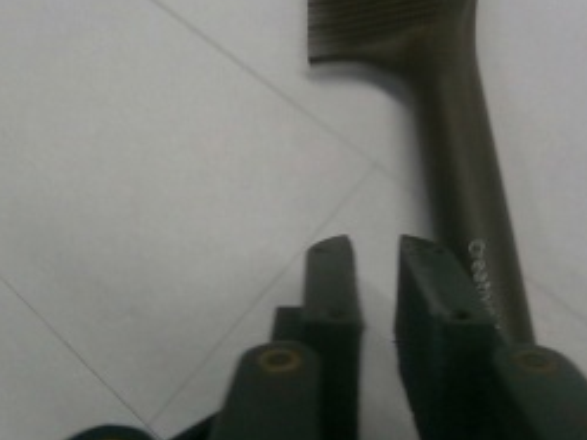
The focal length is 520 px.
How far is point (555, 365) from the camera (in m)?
0.07
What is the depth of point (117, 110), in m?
0.16
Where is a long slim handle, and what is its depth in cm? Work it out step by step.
Position in the image: (469, 211)
Edges: (432, 204), (503, 189)
Size in the image = √((503 - 432)² + (204 - 189)²) = 73 px
True size ≈ 1.9 cm
Distance from the camera = focal length × true size / size in the image = 520 × 1.9 / 73 = 13.5 cm
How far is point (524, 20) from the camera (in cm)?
15.0
